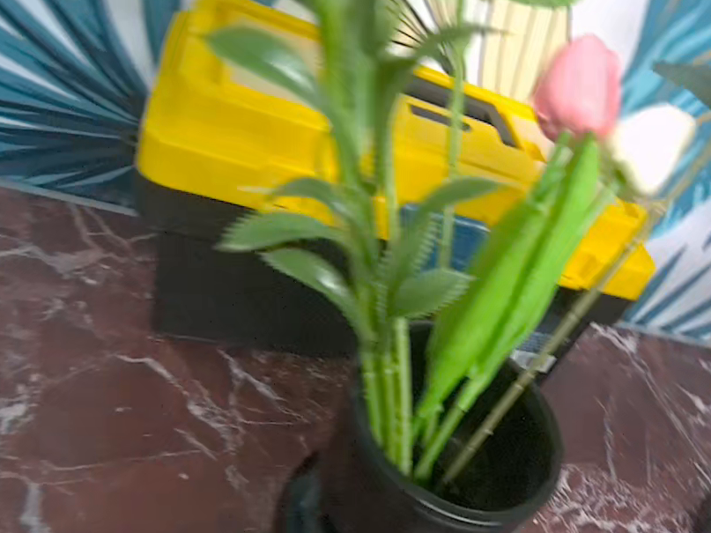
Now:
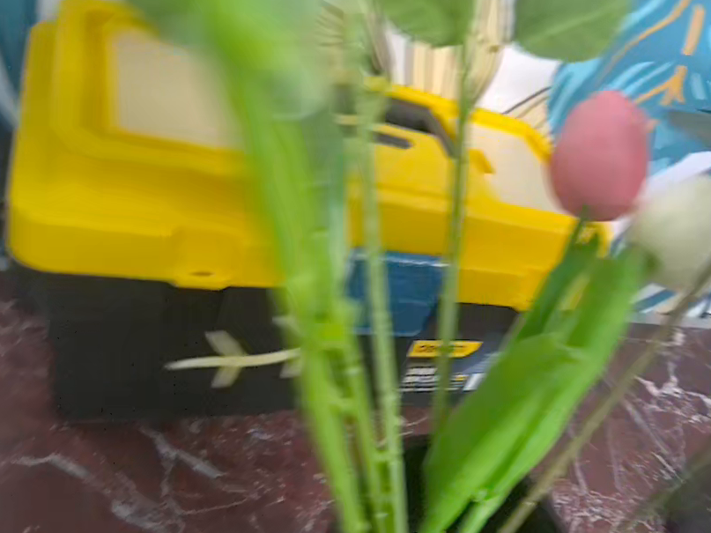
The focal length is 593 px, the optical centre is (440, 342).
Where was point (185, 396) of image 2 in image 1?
[258, 333]
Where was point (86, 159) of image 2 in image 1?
[203, 100]
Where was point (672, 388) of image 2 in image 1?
out of view
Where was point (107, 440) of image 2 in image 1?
[190, 355]
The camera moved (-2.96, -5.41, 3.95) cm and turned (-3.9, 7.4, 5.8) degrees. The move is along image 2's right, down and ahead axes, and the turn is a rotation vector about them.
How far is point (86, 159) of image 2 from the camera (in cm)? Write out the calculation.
Match in image 1: (203, 100)
Lens distortion: small, but non-square pixels can throw off triangulation
Estimated depth ≈ 24.7 cm
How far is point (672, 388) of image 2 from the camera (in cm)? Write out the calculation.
Match in image 1: out of view, so can't triangulate
Estimated depth ≈ 67.2 cm
